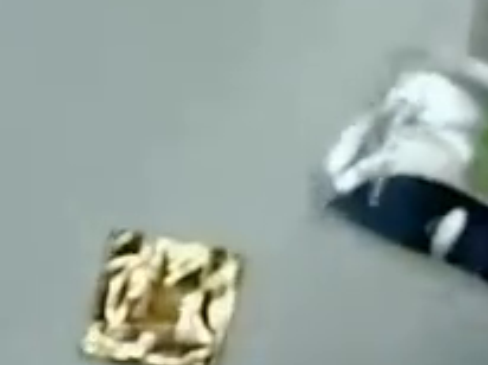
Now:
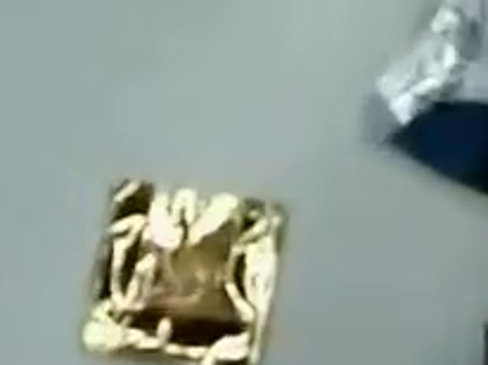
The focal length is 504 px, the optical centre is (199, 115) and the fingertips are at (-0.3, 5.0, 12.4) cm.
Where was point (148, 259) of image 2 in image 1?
[136, 290]
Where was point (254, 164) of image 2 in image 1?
[220, 220]
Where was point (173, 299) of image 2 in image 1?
[154, 322]
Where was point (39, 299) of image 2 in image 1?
[41, 315]
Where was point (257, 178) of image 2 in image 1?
[222, 232]
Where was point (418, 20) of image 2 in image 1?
[366, 105]
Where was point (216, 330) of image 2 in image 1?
[185, 347]
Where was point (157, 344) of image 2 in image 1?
[139, 355]
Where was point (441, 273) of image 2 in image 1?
[370, 312]
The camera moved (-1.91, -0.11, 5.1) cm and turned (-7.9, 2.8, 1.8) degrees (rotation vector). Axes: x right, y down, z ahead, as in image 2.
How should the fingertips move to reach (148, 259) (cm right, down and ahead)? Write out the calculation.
Same point in image 1: (136, 290)
Lens distortion: too large to triangulate
Estimated depth ≈ 16.9 cm
Right of the camera ≈ -1.8 cm
Down from the camera ≈ 5.0 cm
From the fingertips = (right, down, depth) − fingertips = (-1.8, 5.0, 16.9) − (-0.3, 5.0, 12.4) = (-1.5, 0.0, 4.5) cm
Would the fingertips close on that exact spot? no
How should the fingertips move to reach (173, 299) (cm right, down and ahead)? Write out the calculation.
Same point in image 1: (154, 322)
Lens distortion: too large to triangulate
Estimated depth ≈ 16.1 cm
Right of the camera ≈ -0.9 cm
Down from the camera ≈ 6.2 cm
From the fingertips = (right, down, depth) − fingertips = (-0.9, 6.2, 16.1) − (-0.3, 5.0, 12.4) = (-0.6, 1.2, 3.7) cm
Would the fingertips close on that exact spot? no
